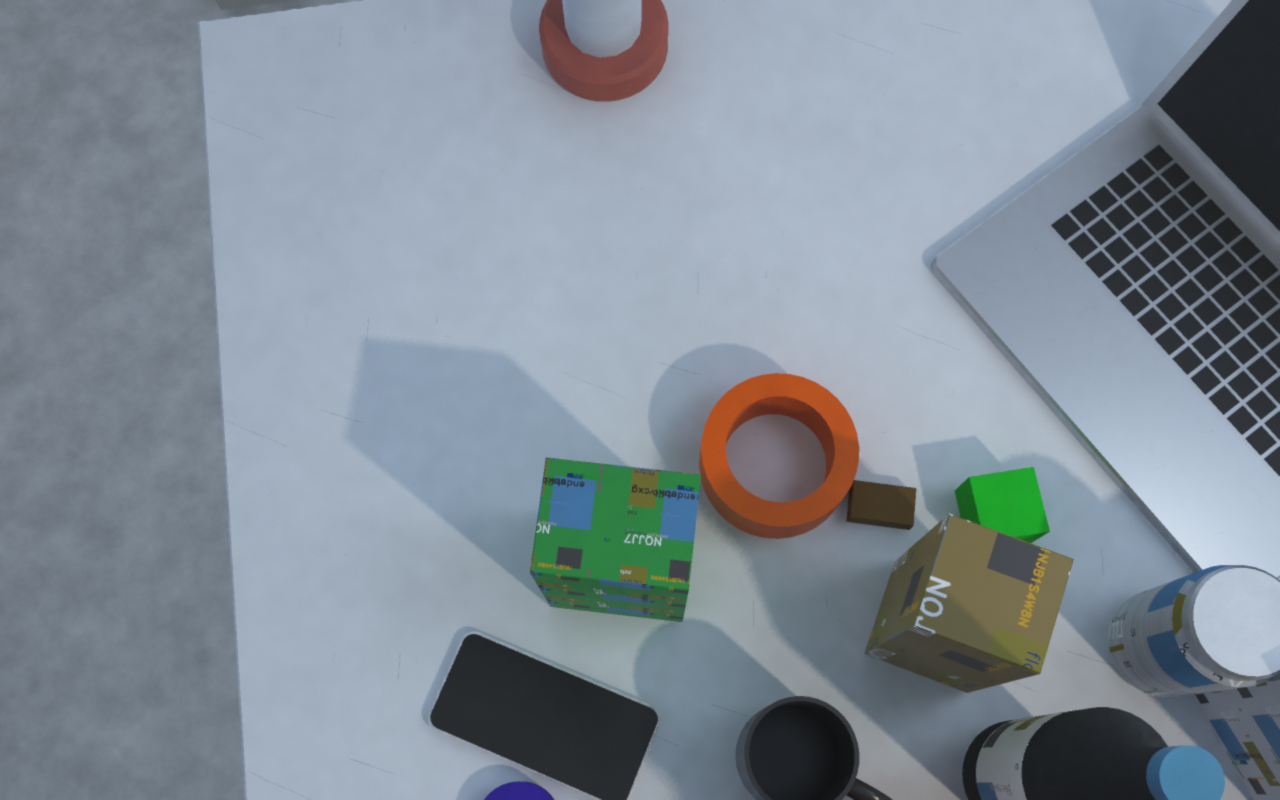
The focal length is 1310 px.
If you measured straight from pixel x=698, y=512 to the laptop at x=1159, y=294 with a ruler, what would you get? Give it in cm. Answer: The real-world distance between pixel x=698, y=512 and the laptop at x=1159, y=294 is approximately 38.1 centimeters.
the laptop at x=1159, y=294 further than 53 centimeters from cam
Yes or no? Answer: Yes.
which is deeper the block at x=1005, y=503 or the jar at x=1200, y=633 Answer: As for the block at x=1005, y=503 and the jar at x=1200, y=633, the farther away is the block.
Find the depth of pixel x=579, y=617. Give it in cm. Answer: From the lens, pixel x=579, y=617 is about 93.0 centimeters away.
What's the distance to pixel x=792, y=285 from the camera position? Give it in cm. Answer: The distance between the lens and pixel x=792, y=285 is 99.7 centimeters.
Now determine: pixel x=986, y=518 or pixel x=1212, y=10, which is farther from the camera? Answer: Given pixel x=986, y=518 and pixel x=1212, y=10, the farther one from the lens is pixel x=1212, y=10.
